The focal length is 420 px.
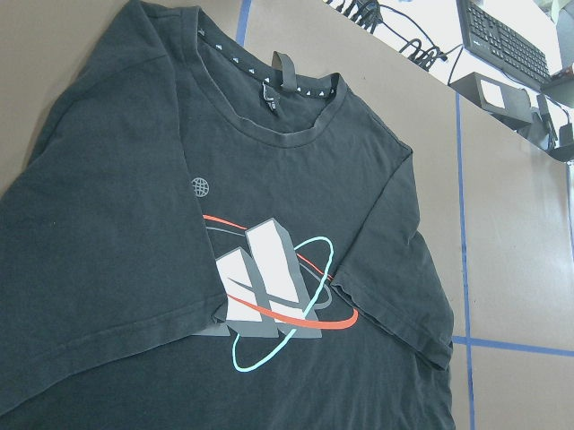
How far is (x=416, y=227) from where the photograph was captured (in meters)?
0.52

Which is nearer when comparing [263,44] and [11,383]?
[11,383]

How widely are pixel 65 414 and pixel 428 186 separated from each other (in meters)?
0.50

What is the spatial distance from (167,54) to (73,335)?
0.24m

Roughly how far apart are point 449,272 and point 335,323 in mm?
227

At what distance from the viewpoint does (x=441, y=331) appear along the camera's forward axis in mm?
493

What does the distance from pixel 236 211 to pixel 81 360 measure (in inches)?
6.92

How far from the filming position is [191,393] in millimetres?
333

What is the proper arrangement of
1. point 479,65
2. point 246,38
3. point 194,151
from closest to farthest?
point 194,151 → point 246,38 → point 479,65

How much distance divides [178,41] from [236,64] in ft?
0.20

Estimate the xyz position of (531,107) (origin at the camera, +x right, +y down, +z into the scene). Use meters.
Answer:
(0.582, -0.264, 0.992)

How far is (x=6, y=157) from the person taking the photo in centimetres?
29.0

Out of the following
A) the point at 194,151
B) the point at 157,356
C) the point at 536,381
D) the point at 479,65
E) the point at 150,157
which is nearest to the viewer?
the point at 157,356

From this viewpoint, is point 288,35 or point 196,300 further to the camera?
point 288,35

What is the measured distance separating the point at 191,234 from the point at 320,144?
0.639ft

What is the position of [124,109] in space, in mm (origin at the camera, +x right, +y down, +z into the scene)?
(-131, -87, 336)

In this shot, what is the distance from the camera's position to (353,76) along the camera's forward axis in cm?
54.0

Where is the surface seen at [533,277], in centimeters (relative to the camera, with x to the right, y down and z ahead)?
(42.7, 10.4, 72.3)

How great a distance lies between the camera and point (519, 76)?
1072 mm

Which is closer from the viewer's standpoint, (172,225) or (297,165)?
(172,225)

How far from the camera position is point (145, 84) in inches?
13.68

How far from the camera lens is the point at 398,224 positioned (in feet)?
1.67

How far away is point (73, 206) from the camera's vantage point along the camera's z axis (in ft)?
0.99
